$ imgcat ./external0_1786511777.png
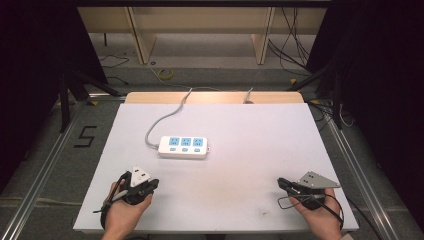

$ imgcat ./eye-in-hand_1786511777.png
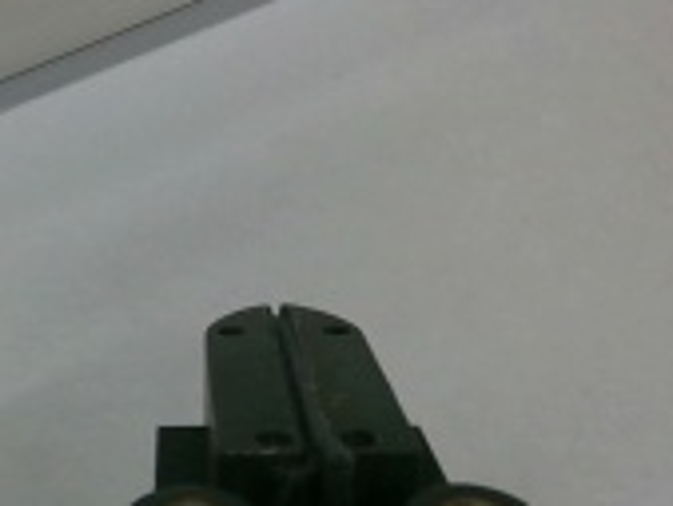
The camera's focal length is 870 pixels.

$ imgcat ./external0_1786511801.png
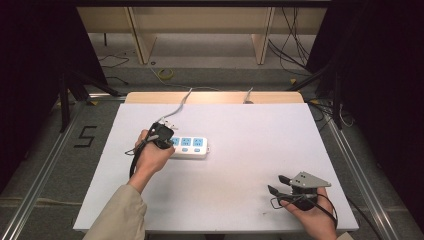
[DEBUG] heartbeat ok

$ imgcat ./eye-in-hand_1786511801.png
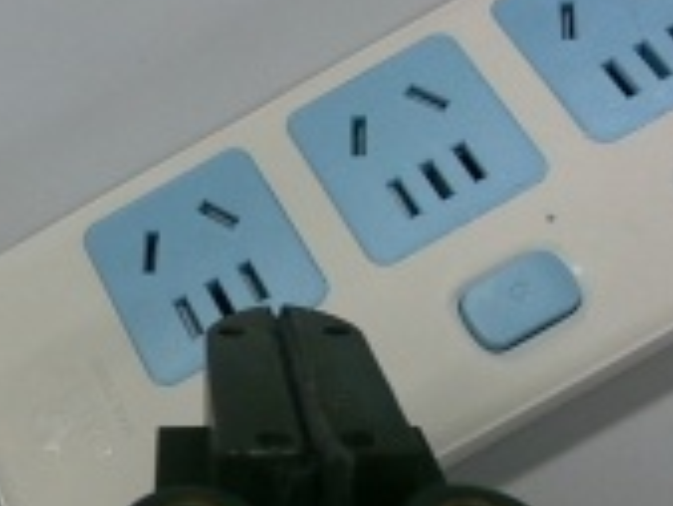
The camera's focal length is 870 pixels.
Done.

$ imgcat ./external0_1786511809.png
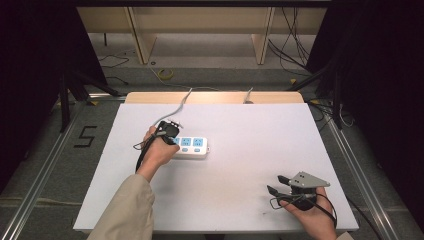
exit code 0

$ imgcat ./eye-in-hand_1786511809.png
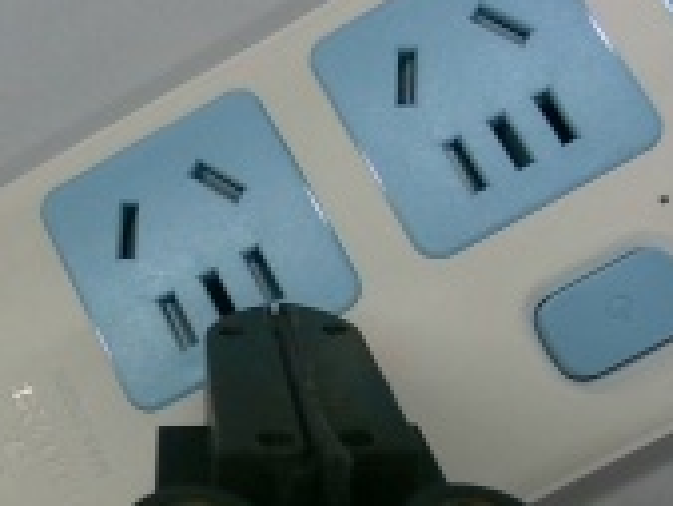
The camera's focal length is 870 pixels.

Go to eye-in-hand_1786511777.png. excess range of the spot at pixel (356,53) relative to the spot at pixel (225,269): 3.5 cm.
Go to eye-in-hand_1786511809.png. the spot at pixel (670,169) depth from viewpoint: 11.5 cm.
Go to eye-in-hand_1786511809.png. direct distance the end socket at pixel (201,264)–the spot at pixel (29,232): 2.5 cm.
